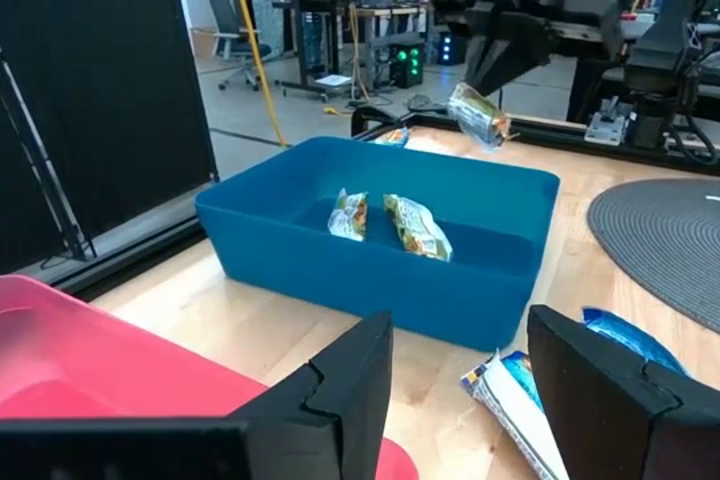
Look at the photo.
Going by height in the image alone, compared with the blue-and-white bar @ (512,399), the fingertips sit higher.
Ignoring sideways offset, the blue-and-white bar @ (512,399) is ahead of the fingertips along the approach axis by 0.091m.
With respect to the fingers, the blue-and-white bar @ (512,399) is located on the right.
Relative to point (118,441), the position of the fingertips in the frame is higher.
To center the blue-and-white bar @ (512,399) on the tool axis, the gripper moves 0.040m to the right and 0.100m down.
